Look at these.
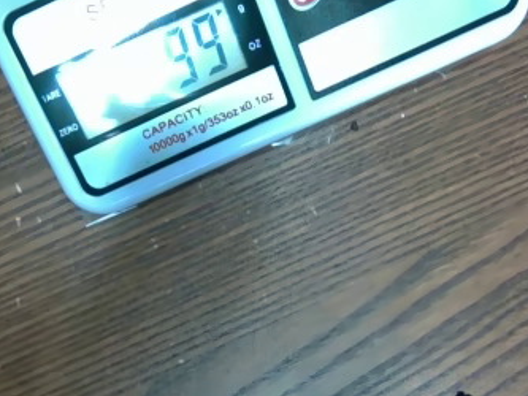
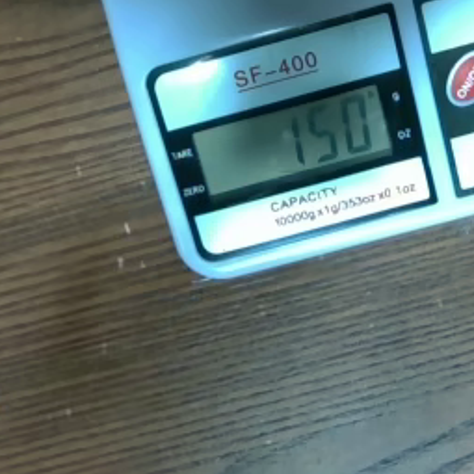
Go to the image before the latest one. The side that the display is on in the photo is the left.
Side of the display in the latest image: right.
